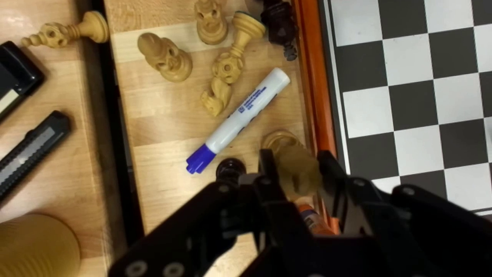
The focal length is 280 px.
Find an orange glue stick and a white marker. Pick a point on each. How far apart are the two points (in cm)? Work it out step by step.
Orange glue stick: at (315, 219), depth ≈ 23.8 cm
White marker: at (246, 111), depth ≈ 24.1 cm
Offset across the image ≈ 10.8 cm
Depth offset = 24.1 - 23.8 = 0.3 cm
Distance = sqrt(offset across the image^2 + depth offset^2) = sqrt(10.8^2 + 0.3^2) = 10.8 cm
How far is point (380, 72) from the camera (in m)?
0.24
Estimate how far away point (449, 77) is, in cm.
24.1
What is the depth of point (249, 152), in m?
0.26
